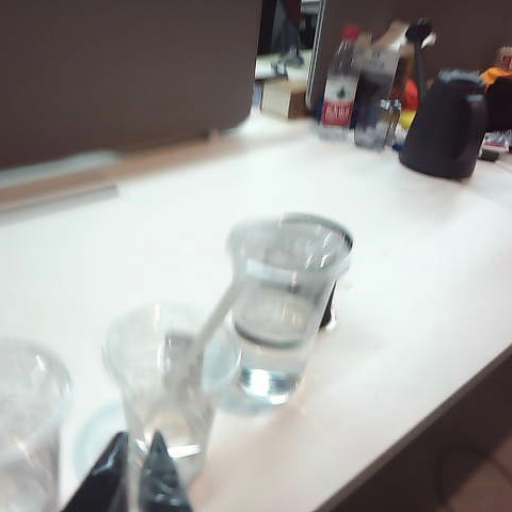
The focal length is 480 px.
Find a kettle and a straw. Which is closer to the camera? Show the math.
Kettle: at (445, 122), depth: about 87.3 cm
Straw: at (210, 321), depth: about 34.4 cm
Compare the depths: 34.4 < 87.3
Answer: straw
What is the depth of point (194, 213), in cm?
75.6
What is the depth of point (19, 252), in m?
0.64
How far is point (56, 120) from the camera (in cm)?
83.4
